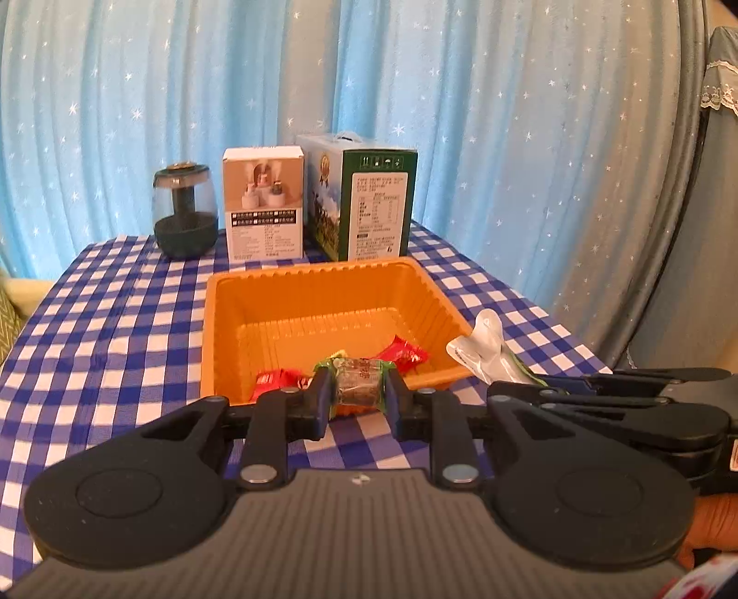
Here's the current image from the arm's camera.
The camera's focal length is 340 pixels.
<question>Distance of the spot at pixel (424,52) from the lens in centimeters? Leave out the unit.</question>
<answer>63.7</answer>
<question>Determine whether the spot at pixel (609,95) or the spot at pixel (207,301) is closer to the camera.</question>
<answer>spot at pixel (207,301)</answer>
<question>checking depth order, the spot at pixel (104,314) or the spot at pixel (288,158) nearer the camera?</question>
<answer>spot at pixel (104,314)</answer>
